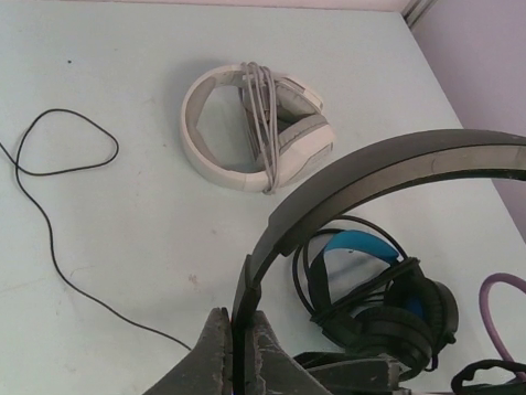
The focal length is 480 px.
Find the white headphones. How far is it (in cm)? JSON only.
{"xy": [291, 134], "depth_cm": 59.1}
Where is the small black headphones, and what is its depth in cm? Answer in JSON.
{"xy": [405, 323], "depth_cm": 55.2}
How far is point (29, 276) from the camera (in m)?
0.504
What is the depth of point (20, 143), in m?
0.553
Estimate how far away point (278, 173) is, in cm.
59.6
